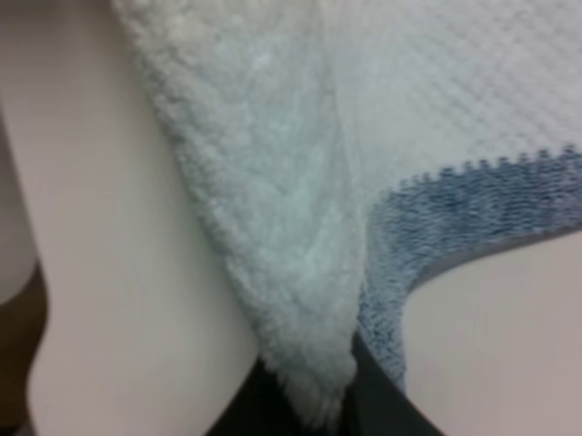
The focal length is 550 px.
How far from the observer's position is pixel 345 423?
0.260 feet

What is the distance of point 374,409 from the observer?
0.081m

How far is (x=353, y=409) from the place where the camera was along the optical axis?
0.266 ft

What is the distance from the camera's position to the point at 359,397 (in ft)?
0.276

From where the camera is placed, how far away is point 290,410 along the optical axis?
3.20 inches

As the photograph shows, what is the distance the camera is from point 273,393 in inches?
3.39

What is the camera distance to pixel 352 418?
7.9cm
